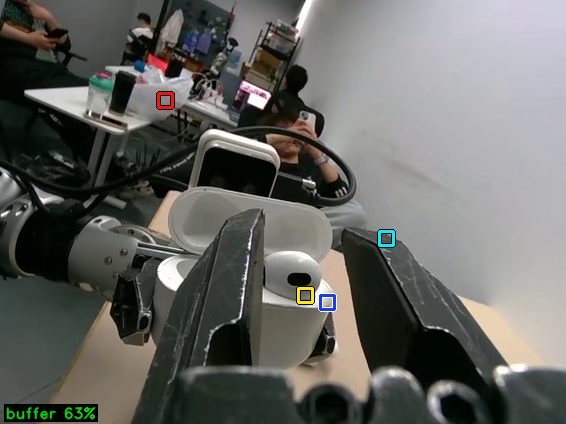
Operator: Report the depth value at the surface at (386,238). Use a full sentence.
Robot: Relative to the camera, the surface at (386,238) sits at a depth of 7.8 centimeters.
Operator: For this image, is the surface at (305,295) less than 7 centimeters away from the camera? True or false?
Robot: False
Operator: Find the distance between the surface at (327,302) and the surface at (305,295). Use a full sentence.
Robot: From the surface at (327,302) to the surface at (305,295) it is 1.2 centimeters.
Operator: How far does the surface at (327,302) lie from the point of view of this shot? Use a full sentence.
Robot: The estimated depth of the surface at (327,302) from the camera is 13.7 centimeters.
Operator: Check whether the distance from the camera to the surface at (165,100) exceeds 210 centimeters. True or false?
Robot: False
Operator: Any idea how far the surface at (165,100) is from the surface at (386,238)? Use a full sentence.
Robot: Between the surface at (165,100) and the surface at (386,238), the distance is 170.6 centimeters.
